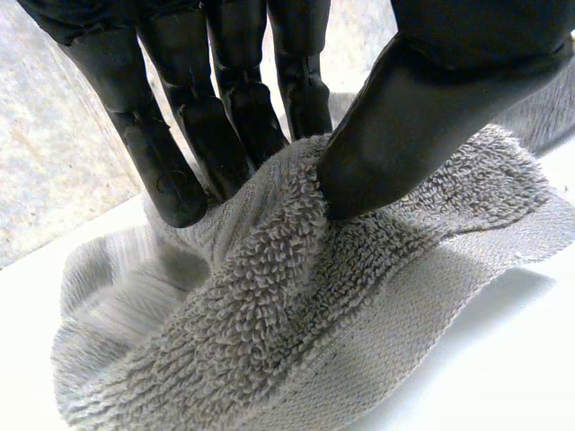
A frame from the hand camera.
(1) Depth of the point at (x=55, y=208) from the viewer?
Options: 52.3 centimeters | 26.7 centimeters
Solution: 52.3 centimeters
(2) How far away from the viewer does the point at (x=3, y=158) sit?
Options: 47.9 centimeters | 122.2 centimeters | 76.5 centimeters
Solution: 47.9 centimeters
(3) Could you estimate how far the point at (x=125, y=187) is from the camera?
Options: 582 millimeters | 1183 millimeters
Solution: 582 millimeters
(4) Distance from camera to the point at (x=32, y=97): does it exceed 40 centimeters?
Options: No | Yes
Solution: Yes
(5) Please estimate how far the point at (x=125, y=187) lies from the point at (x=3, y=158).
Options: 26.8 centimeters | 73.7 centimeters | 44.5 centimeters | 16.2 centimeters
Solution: 16.2 centimeters
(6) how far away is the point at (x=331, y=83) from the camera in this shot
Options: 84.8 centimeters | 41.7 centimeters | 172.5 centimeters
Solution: 84.8 centimeters
